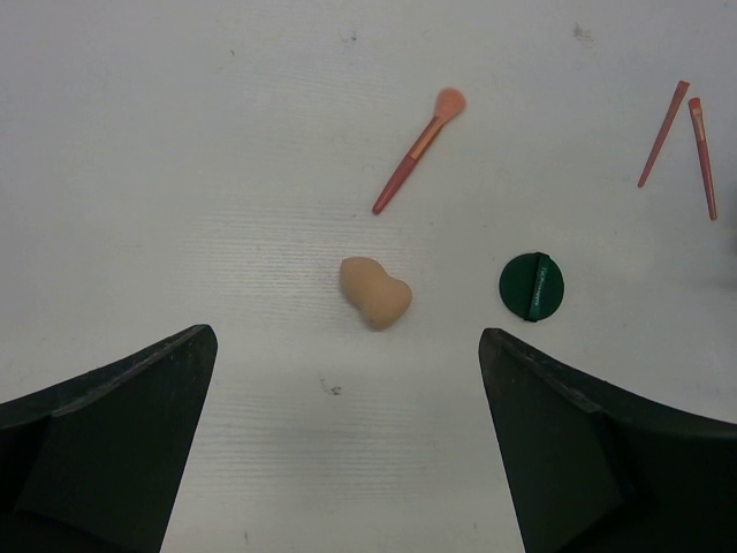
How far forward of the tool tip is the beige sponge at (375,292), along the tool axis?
107 millimeters
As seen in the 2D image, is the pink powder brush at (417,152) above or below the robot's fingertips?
Above
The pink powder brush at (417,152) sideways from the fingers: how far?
Right: 45 millimeters
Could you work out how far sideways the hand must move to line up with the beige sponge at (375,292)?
Right: 13 millimeters
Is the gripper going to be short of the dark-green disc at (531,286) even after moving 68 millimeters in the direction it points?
Yes
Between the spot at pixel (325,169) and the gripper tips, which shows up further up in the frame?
The spot at pixel (325,169)
